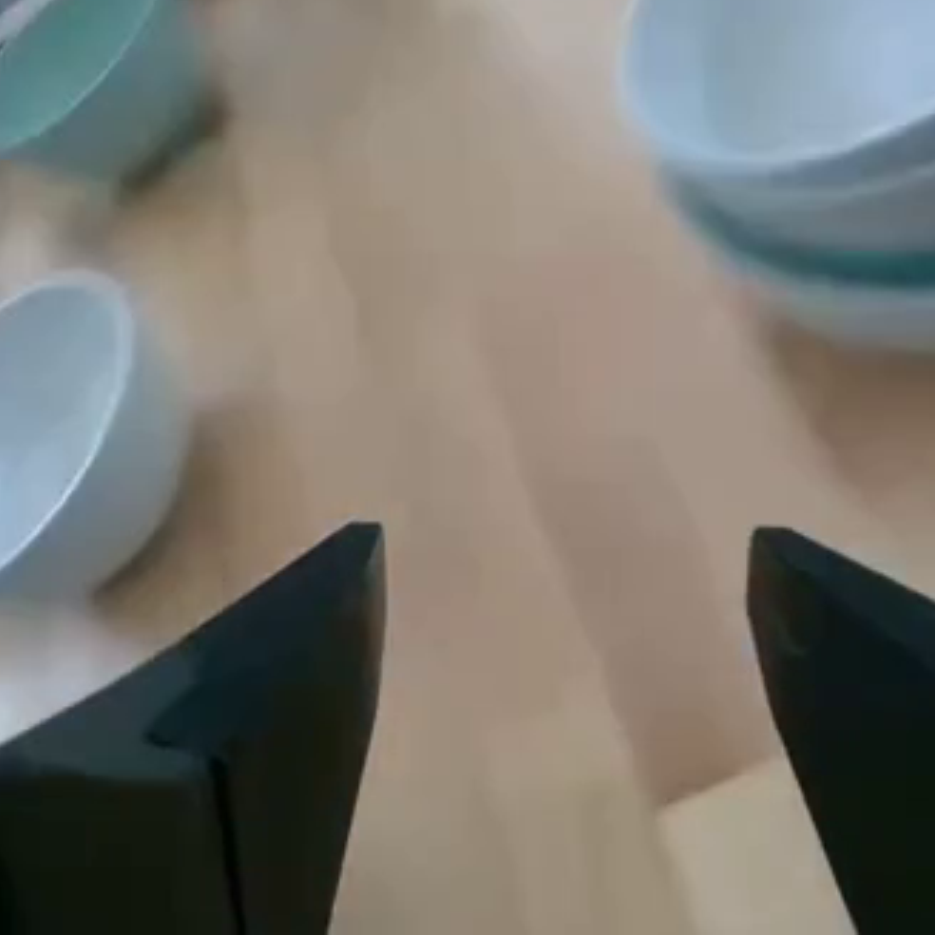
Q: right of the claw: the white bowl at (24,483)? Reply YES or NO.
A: NO
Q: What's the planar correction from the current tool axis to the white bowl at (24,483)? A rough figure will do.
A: Go 23 centimetres left and 12 centimetres down.
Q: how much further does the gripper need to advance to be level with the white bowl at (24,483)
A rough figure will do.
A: 30 centimetres from the fingertips.
